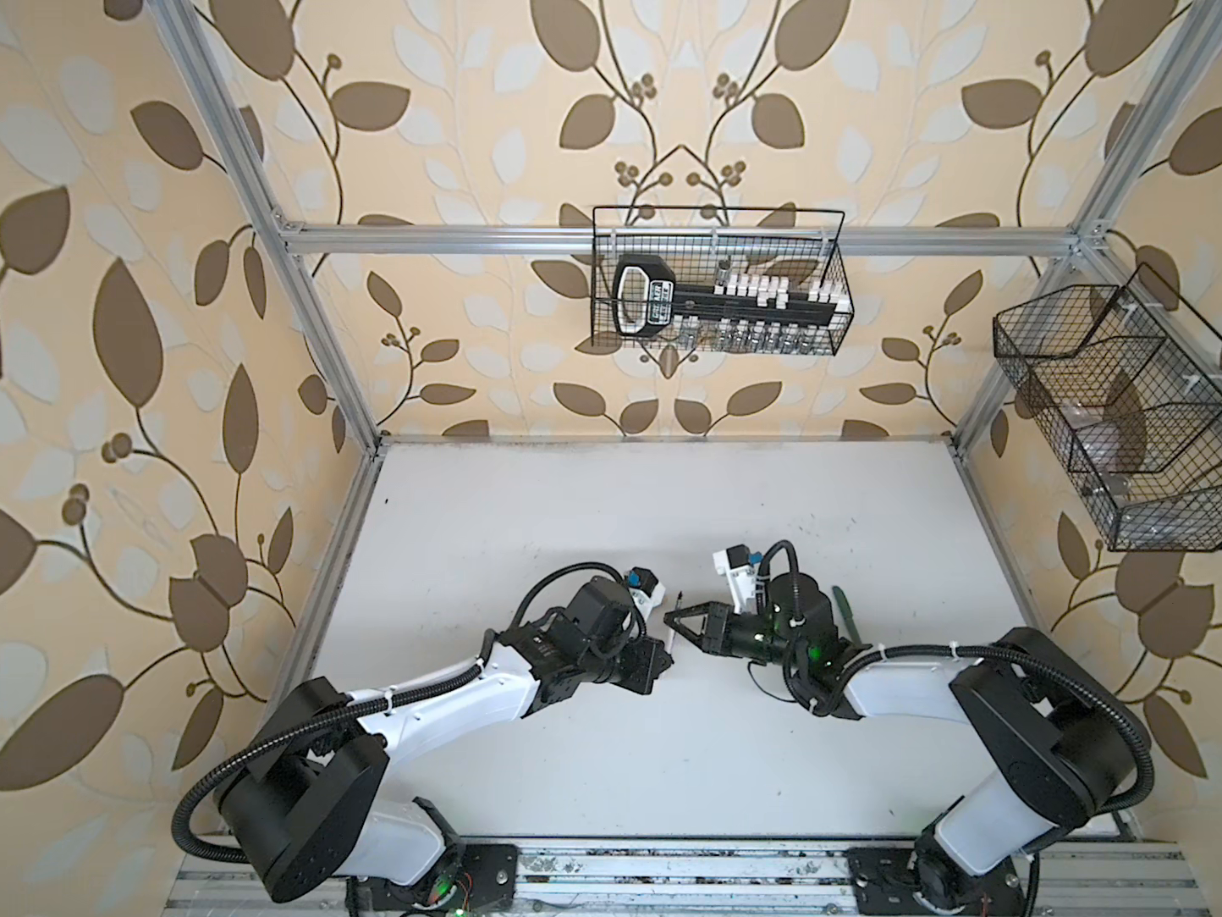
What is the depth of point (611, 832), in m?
0.790
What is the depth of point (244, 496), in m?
0.875
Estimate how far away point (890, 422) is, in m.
1.221
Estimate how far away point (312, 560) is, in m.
1.074
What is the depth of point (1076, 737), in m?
0.472
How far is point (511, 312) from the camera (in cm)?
104.0
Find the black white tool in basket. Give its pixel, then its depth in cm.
(646, 296), 84.7 cm
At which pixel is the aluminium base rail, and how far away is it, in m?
(581, 904), 0.738 m
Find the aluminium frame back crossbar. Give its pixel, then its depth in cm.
(287, 237), 92.3 cm
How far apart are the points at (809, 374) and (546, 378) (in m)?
0.483
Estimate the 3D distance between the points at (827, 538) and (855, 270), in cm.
44.0
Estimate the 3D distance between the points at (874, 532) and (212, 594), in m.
1.015
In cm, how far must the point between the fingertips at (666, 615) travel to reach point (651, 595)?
9.2
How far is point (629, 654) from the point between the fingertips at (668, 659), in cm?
11.8
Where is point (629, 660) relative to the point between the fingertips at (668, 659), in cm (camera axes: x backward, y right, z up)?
10.4, -5.4, 2.4
